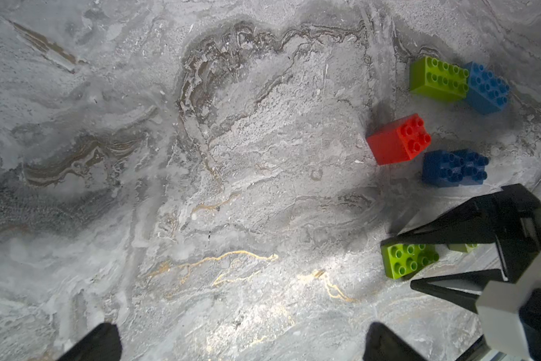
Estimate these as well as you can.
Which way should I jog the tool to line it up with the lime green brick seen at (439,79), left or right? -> right
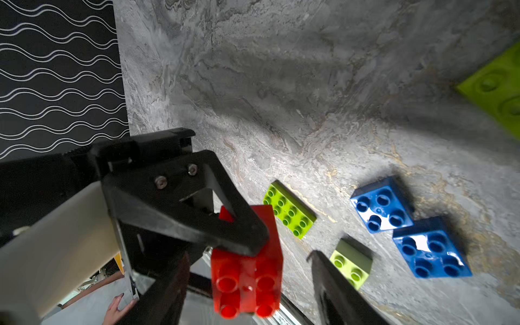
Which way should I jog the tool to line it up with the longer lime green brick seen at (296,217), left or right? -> right
